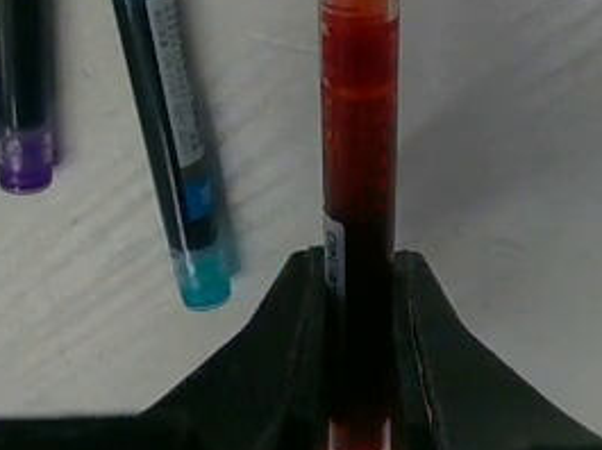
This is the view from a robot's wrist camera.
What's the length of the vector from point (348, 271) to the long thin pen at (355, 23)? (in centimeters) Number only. 3.6
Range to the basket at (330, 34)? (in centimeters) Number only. No basket in this image.
